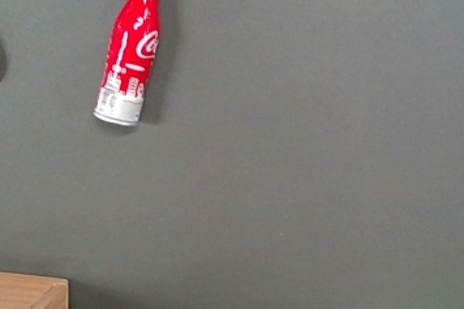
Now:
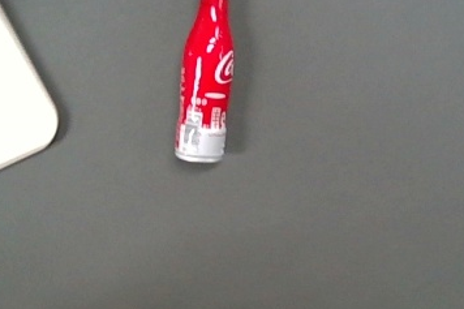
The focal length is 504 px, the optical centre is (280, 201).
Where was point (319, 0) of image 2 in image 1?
[243, 3]
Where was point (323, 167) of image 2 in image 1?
[227, 150]
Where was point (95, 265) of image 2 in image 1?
[9, 202]
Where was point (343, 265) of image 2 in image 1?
[233, 241]
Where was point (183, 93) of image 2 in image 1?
[107, 60]
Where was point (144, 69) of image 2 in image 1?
[80, 34]
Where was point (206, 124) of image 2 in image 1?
[123, 91]
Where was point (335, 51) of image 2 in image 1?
[251, 49]
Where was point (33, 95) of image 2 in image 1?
out of view
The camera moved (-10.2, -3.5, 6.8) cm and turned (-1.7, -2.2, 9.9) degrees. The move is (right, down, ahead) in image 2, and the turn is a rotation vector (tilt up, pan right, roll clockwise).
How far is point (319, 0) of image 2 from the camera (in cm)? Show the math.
Same point in image 1: (243, 3)
Lens distortion: small
Corrected for the turn = (243, 3) rotated by (1.7, 2.2, -9.9) degrees = (227, -6)
Disparity in x = 227 - 319 = -92 px
Pixels from centre = 227 - 280 = -53 px
Depth = (focal length * move right - pixels from centre * move ahead) / disparity = (504 * (-10.2) - (-53) * 6.8) / (-92) = (-5140.8 - (-360.4)) / (-92) = -4780.4 / (-92) = 52.0 cm
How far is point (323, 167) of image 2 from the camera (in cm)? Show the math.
Same point in image 1: (227, 150)
Lens distortion: small
Corrected for the turn = (227, 150) rotated by (1.7, 2.2, -9.9) degrees = (237, 143)
Disparity in x = 237 - 323 = -86 px
Pixels from centre = 237 - 280 = -43 px
Depth = (focal length * move right - pixels from centre * move ahead) / disparity = (504 * (-10.2) - (-43) * 6.8) / (-86) = (-5140.8 - (-292.4)) / (-86) = -4848.4 / (-86) = 56.4 cm
